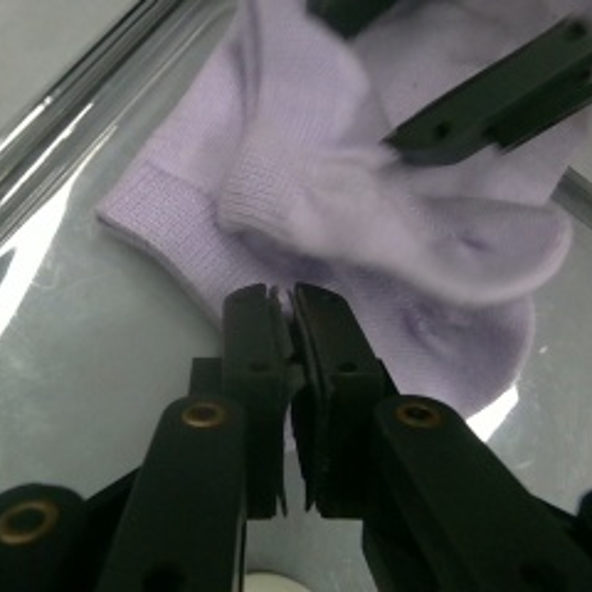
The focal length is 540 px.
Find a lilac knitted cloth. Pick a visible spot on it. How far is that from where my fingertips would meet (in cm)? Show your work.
Where the fingertips would meet: at (275, 331), depth ≈ 11.4 cm
Lilac knitted cloth: at (262, 196), depth ≈ 10.1 cm
Forward = object depth − fingertip depth = 10.1 − 11.4 = -1.3 cm
Right of the fingertips ≈ -0.3 cm
Down from the fingertips ≈ -2.6 cm
Distance = √(forward² + right² + down²) = √((-1.3)² + (-0.3)² + (-2.6)²) = 2.9 cm
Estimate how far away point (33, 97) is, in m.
0.122
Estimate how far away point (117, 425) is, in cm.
10.9
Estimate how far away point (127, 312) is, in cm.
11.5
